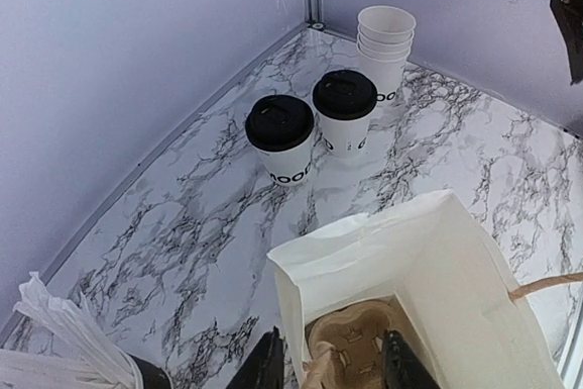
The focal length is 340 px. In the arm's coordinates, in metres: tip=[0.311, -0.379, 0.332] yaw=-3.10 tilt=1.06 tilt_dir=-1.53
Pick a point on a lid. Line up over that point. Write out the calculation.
Lid: at (344, 94)
Where the gripper would land: (336, 374)
Offset right in the image: about 0.017 m
Offset up in the image: about 0.331 m
Image right, in the arm's axes = (cos(yaw), sin(yaw)) = (cos(-3.10), sin(-3.10)) = (-0.999, -0.042)
Image up, in the arm's axes = (-sin(yaw), cos(yaw)) = (0.042, -0.999)
Move = offset right * image right + offset up * image up = 0.017 * (-0.999, -0.042) + 0.331 * (0.042, -0.999) = (-0.003, -0.331) m
Goal = tip + move = (0.311, -0.379) + (-0.003, -0.331) = (0.308, -0.710) m
Length of the move = sqrt((-0.003)^2 + (-0.331)^2) = 0.331 m
Already lined up (within 0.02 m)? 0.331 >= 0.02, so no
